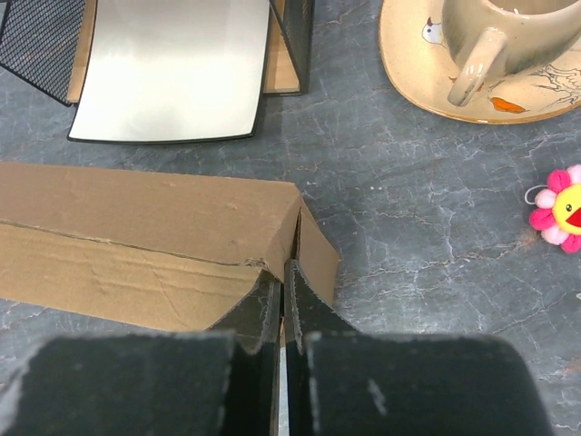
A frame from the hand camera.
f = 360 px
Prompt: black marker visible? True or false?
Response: false

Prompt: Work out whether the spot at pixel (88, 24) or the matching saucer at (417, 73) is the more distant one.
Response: the spot at pixel (88, 24)

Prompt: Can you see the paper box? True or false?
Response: true

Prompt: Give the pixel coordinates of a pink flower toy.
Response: (568, 208)

